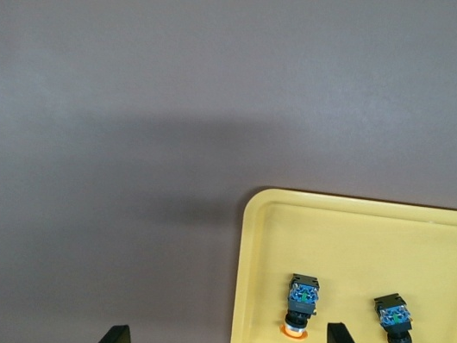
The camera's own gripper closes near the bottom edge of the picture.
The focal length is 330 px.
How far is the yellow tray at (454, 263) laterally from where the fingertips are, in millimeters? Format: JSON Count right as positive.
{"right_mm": 270}
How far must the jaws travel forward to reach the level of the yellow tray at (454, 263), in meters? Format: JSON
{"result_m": 0.249}
